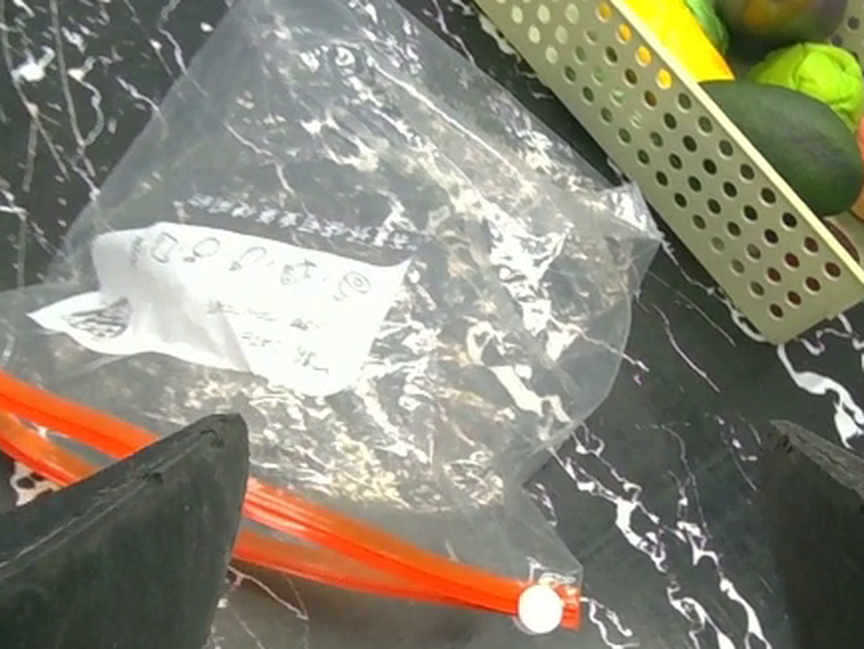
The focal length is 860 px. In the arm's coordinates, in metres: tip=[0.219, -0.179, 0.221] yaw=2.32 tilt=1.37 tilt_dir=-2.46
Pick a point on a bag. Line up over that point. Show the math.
Bag: at (349, 271)
Spot straight below the gripper: (327, 621)
Error right in the picture ≈ -0.016 m, after correcting for the viewing angle (in raw pixels, the point is right of the landing spot)
Error up in the picture ≈ 0.096 m
Picture right, in the arm's axes = (cos(yaw), sin(yaw)) = (cos(2.32), sin(2.32)) = (-0.681, 0.732)
Picture up, in the arm's axes = (-sin(yaw), cos(yaw)) = (-0.732, -0.681)
Move = error right × picture right + error up × picture up = -0.016 × (-0.681, 0.732) + 0.096 × (-0.732, -0.681) = (-0.059, -0.077) m
New position = tip + move = (0.219, -0.179) + (-0.059, -0.077) = (0.160, -0.256) m
Distance to move = √((-0.059)² + (-0.077)²) = 0.097 m
Lined up before the move (within 0.02 m)? 0.097 ≥ 0.02, so no
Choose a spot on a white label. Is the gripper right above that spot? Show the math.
White label: at (231, 301)
Spot straight below the gripper: (327, 621)
Error right in the picture ≈ -0.051 m
Error up in the picture ≈ 0.082 m
Picture right, in the arm's axes = (cos(yaw), sin(yaw)) = (cos(2.32), sin(2.32)) = (-0.681, 0.732)
Picture up, in the arm's axes = (-sin(yaw), cos(yaw)) = (-0.732, -0.681)
Move = error right × picture right + error up × picture up = -0.051 × (-0.681, 0.732) + 0.082 × (-0.732, -0.681) = (-0.025, -0.093) m
New position = tip + move = (0.219, -0.179) + (-0.025, -0.093) = (0.194, -0.272) m
Distance to move = √((-0.025)² + (-0.093)²) = 0.096 m
Lined up (within 0.02 m)? 0.096 ≥ 0.02, so no
